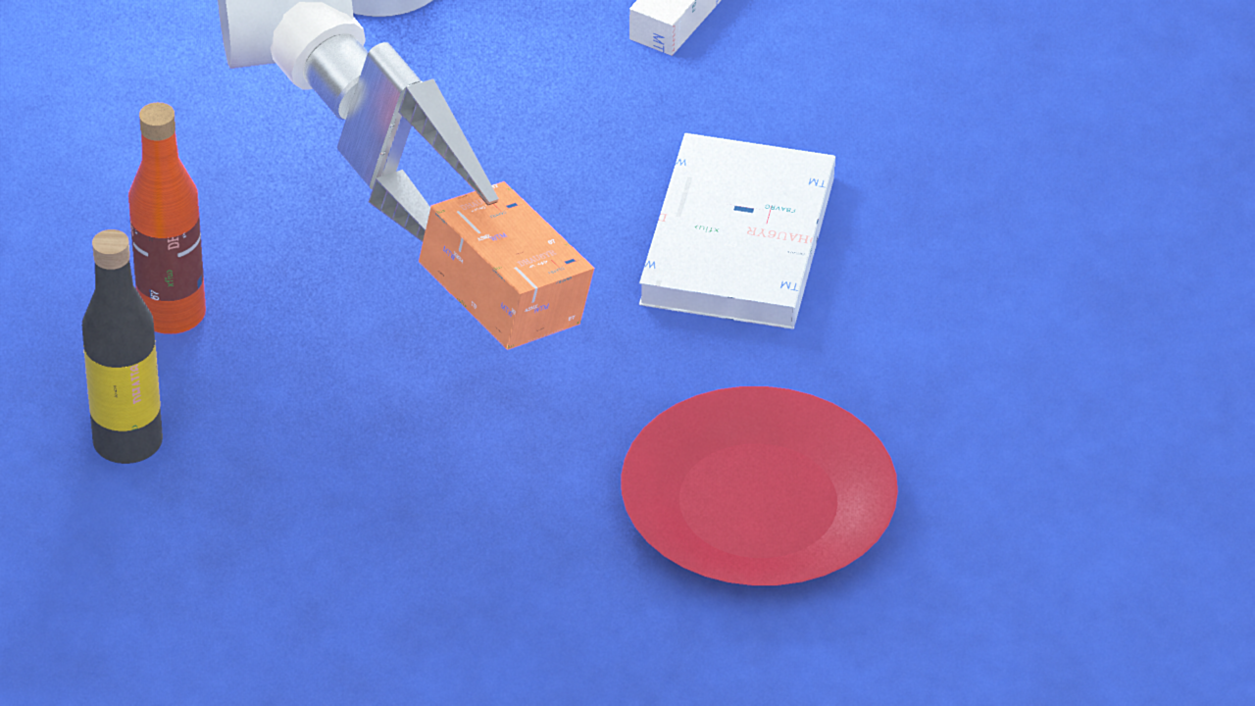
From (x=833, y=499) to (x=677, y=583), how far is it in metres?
0.164

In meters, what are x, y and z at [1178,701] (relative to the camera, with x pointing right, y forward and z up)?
(0.449, 3.746, -0.284)

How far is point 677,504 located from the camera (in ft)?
12.762

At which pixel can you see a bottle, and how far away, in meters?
(166,227), 3.946 meters

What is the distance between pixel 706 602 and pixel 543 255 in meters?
0.320

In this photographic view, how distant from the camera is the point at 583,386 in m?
3.996

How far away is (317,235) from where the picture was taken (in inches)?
162.52

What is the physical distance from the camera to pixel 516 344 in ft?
12.610

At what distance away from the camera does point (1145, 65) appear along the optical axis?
169.77 inches

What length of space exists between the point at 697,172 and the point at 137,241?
52.5 cm

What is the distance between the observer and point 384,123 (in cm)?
393.4

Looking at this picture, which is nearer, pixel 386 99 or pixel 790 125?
pixel 386 99

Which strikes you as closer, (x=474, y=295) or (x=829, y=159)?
(x=474, y=295)

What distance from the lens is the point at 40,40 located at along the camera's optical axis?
4.314 m

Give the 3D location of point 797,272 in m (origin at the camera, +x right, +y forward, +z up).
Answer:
(0.150, 4.064, 0.072)

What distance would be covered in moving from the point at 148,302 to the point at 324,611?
1.225 feet

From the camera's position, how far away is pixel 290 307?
13.324ft
